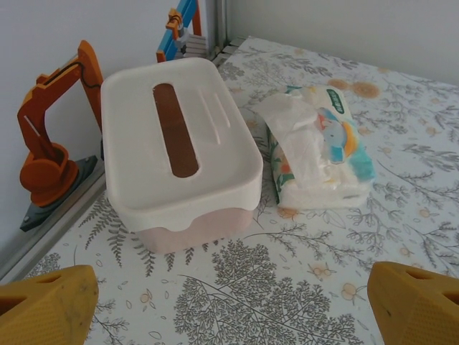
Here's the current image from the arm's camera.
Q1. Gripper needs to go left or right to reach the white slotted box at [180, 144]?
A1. Left.

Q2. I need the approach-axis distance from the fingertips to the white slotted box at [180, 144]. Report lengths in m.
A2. 0.170 m.

